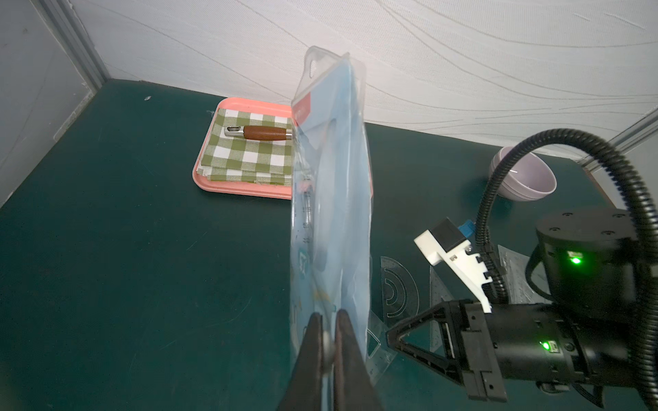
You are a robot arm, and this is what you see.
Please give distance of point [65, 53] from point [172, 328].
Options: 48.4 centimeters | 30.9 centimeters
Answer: 48.4 centimeters
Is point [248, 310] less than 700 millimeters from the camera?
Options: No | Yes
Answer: Yes
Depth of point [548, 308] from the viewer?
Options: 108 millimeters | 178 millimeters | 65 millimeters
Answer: 178 millimeters
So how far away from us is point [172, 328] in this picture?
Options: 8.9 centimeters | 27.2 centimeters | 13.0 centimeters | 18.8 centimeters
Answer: 27.2 centimeters
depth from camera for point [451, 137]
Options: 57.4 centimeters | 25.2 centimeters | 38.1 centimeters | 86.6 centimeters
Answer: 57.4 centimeters
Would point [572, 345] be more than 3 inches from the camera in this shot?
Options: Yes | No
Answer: Yes
